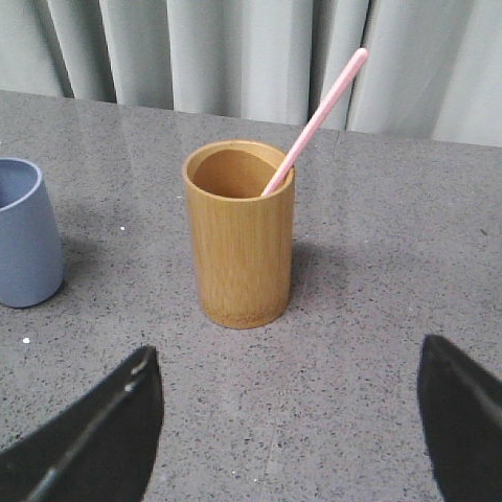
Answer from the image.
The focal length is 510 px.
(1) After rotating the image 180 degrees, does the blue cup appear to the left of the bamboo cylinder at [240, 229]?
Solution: no
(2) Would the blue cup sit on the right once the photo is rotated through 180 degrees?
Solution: yes
